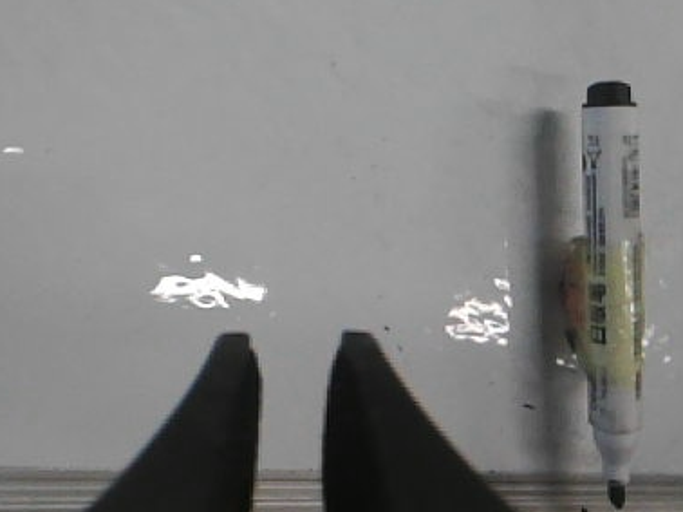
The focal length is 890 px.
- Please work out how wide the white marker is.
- Approx. 0.017 m.
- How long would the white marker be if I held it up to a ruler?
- Approx. 0.128 m.
